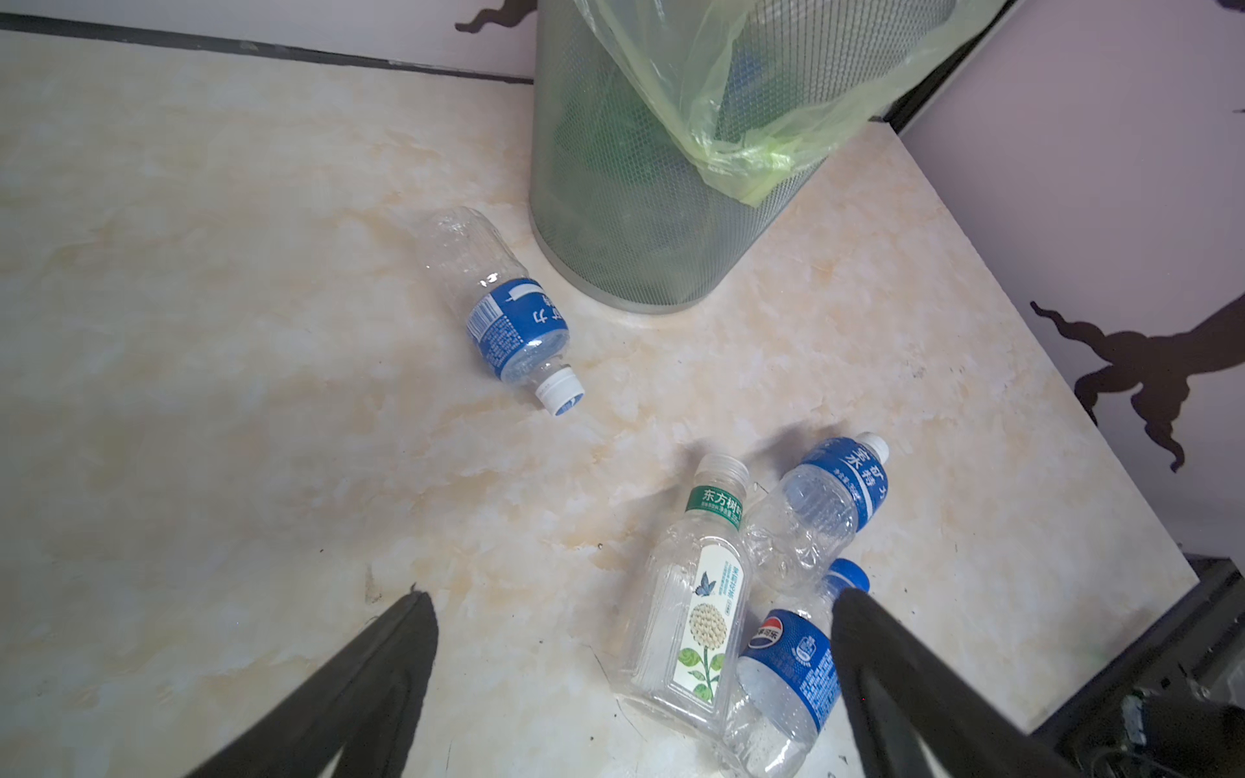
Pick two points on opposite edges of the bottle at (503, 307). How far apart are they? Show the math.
Actual size ≈ 5.9 cm
Opposite edges: (468, 333), (538, 283)
Size in pixels = √((538 - 468)² + (333 - 283)²) = 86 px
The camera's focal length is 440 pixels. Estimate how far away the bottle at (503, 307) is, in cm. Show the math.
Depth = focal length × actual size / size in pixels = 440 × 5.9 / 86 = 30.2 cm
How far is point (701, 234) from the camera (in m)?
0.312
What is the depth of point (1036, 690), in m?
0.370
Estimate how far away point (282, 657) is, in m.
0.236
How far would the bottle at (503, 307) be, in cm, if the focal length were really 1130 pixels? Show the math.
Depth = focal length × actual size / size in pixels = 1130 × 5.9 / 86 = 77.5 cm
